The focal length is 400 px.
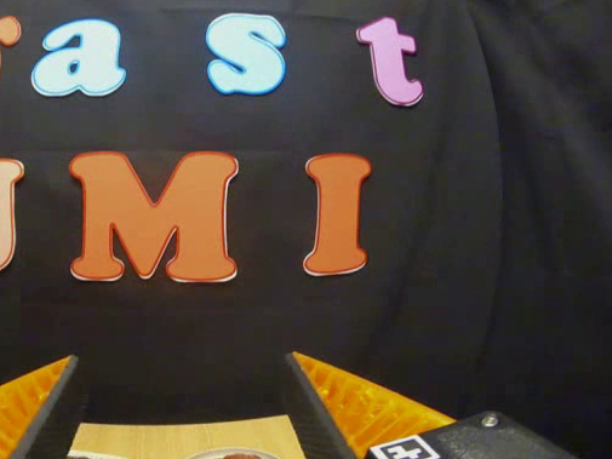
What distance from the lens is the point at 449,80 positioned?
929mm

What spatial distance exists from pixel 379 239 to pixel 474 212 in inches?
11.23

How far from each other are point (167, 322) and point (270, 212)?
0.34 meters

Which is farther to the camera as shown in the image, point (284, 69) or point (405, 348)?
point (405, 348)

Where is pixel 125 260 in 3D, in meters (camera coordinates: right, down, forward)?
(-0.362, 0.079, 0.747)

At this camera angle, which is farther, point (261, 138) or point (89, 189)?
point (261, 138)

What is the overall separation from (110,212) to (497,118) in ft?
3.33

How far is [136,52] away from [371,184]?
61.4cm

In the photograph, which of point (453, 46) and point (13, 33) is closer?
point (13, 33)

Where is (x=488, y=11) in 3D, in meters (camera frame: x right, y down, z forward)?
(0.597, -0.671, 0.900)

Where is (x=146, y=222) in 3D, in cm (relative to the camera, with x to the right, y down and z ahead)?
(-31.5, -1.4, 74.3)

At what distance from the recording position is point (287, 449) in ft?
2.17

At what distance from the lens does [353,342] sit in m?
0.91

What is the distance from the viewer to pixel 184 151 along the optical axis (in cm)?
75.8

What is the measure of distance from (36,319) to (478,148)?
1157 mm

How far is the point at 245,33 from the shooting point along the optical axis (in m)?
0.77

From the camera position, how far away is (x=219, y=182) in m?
0.78

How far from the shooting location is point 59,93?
0.67 m

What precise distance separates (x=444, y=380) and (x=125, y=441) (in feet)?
2.69

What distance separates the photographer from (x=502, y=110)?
0.95 metres

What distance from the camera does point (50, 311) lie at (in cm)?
71.0
